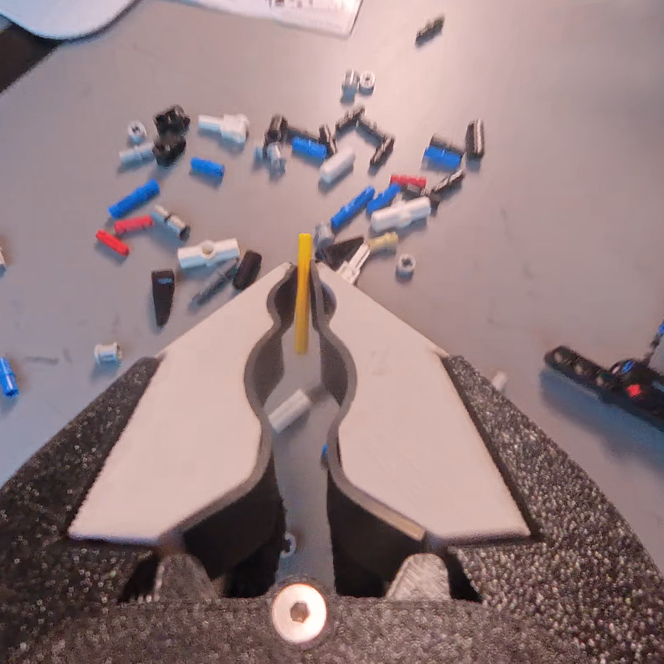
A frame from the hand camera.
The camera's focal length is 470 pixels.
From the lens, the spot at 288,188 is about 20.3 centimeters away.
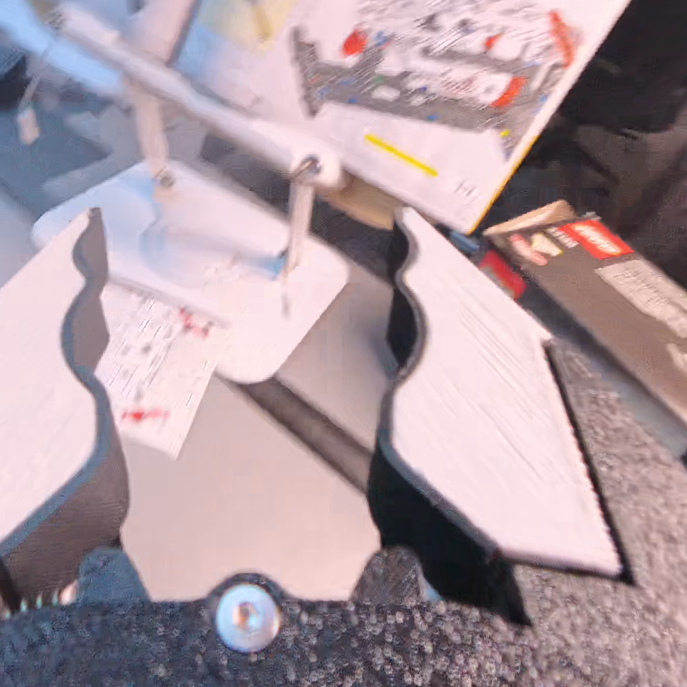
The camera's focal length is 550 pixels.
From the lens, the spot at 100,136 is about 48.7 centimeters away.
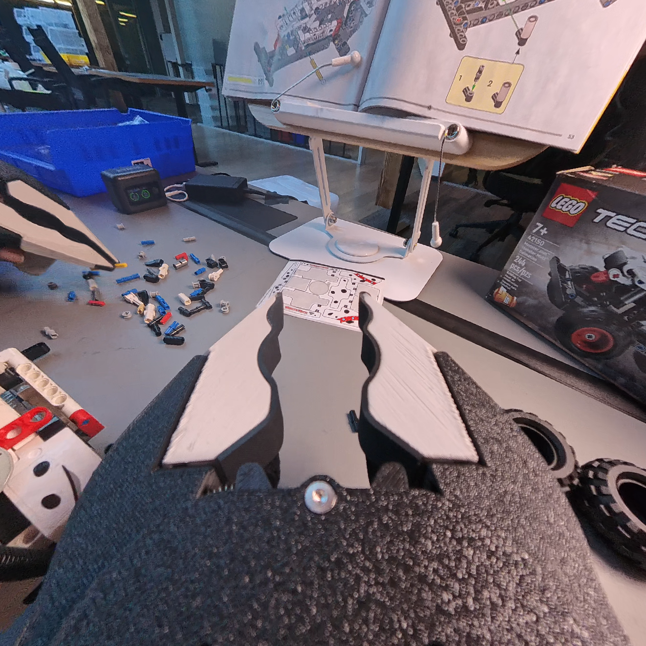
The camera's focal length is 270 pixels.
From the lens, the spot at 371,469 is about 18.0 centimeters away.
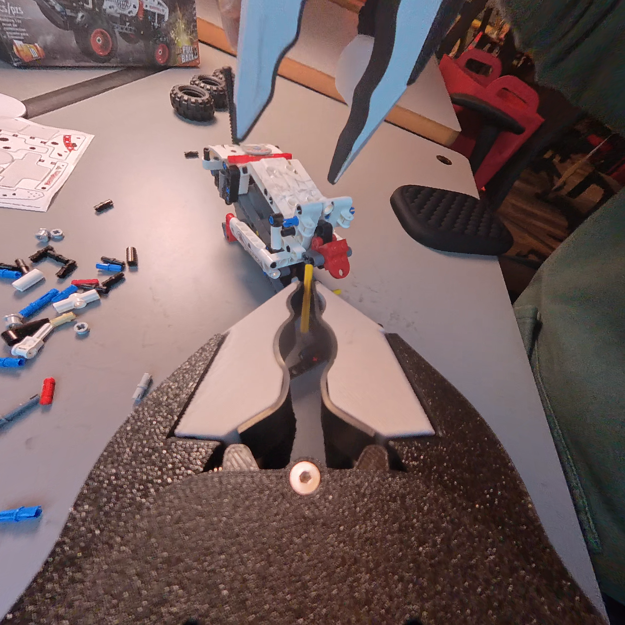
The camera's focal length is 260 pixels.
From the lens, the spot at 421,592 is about 3.9 centimeters away.
